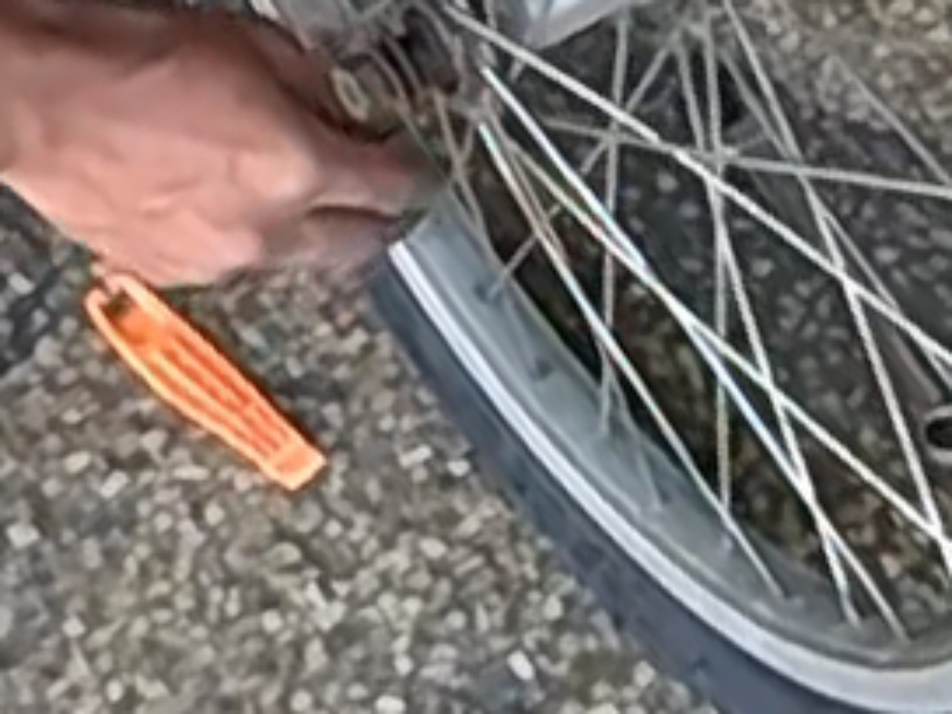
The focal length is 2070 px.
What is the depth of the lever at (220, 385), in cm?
76.2
